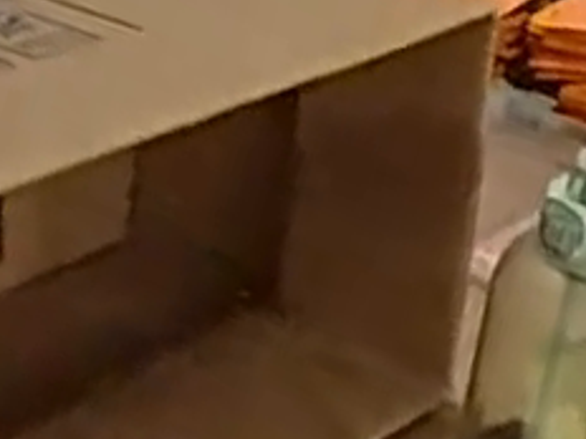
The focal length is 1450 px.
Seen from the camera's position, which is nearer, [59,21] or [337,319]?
[59,21]

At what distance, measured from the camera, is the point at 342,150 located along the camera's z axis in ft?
2.444

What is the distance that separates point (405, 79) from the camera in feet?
2.472

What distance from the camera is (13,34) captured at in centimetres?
70.3

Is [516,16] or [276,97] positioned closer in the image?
[276,97]

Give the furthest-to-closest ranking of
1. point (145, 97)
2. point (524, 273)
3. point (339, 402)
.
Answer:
point (339, 402) > point (524, 273) > point (145, 97)

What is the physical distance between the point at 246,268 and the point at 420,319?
0.445 ft

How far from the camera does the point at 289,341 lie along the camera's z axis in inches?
30.61

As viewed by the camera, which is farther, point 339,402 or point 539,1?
point 539,1

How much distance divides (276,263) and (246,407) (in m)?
0.088

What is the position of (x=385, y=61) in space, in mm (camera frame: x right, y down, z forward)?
(47, -80, 733)

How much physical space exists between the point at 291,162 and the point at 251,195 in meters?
0.028

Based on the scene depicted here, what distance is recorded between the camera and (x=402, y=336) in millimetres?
824

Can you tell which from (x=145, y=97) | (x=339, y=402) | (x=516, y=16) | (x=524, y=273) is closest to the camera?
(x=145, y=97)

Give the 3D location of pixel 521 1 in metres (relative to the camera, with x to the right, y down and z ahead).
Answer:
(0.414, -0.395, 2.625)

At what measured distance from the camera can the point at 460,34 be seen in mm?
764

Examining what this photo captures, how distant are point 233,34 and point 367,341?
0.673 ft

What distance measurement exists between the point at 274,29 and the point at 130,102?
0.094m

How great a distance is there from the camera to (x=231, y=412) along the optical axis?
778 millimetres

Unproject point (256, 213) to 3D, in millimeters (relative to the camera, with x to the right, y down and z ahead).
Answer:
(-18, -3, 724)

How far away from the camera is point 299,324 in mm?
779

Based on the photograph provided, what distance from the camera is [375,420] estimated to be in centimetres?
83.4

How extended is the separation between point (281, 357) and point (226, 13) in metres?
0.189
